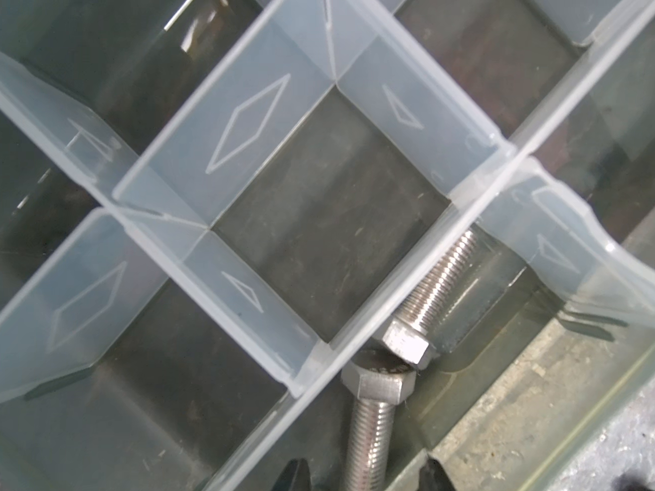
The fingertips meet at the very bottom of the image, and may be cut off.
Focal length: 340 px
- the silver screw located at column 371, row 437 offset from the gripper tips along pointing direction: 0.023 metres
